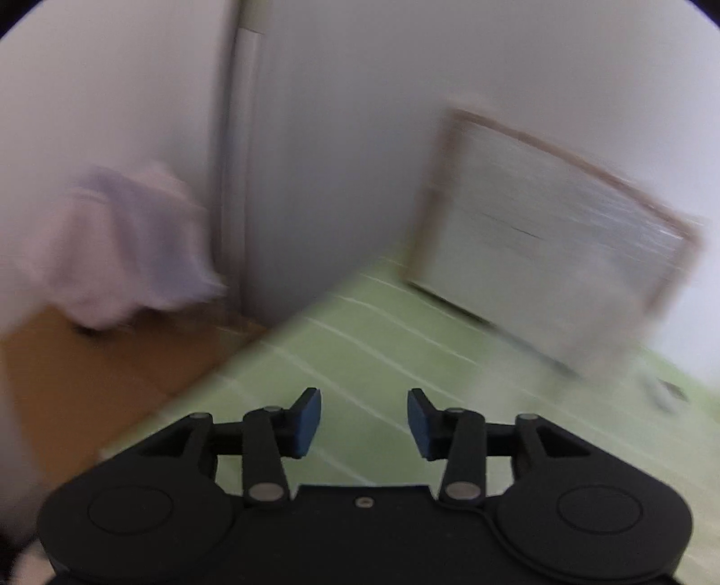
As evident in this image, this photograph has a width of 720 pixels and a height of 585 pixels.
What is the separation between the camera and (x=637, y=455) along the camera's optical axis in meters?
0.18

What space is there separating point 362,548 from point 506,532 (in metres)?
0.02

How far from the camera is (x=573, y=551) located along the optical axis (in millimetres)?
34

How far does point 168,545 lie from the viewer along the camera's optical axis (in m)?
0.04

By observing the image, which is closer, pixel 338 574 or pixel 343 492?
pixel 338 574

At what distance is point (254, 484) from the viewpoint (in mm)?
56

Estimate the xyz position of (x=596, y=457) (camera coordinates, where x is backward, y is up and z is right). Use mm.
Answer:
(-57, -35, 52)

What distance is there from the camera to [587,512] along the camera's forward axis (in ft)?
0.14

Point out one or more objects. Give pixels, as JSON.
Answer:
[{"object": "bag", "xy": [599, 333]}, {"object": "pipe", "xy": [239, 180]}]

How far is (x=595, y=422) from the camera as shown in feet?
0.68

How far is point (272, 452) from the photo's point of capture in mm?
70

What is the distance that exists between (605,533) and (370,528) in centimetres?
4.2

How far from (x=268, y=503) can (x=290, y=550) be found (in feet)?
0.04

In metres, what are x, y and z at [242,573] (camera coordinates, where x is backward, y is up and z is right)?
(-0.034, -0.039, -0.018)

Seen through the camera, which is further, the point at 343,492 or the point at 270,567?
the point at 343,492

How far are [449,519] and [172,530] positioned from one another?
4.8 cm

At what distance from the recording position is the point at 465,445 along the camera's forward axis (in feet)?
0.25
